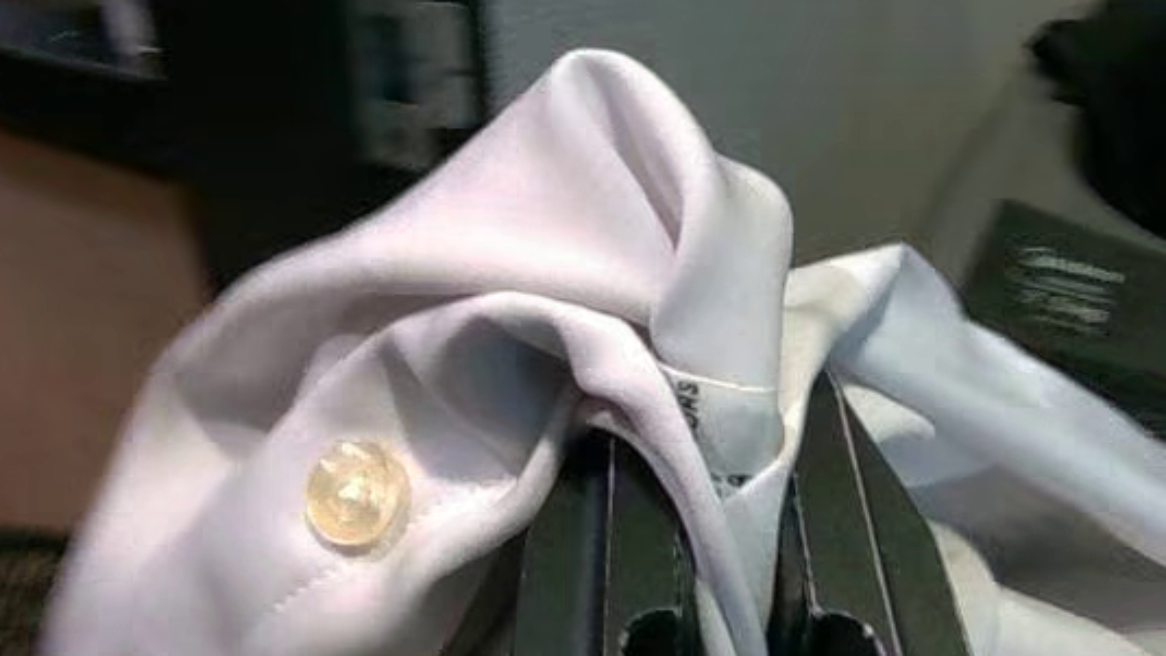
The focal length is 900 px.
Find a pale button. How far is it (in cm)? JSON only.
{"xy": [356, 493], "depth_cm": 8.6}
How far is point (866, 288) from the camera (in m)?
0.100
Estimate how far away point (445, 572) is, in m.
0.080
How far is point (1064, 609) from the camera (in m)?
0.099
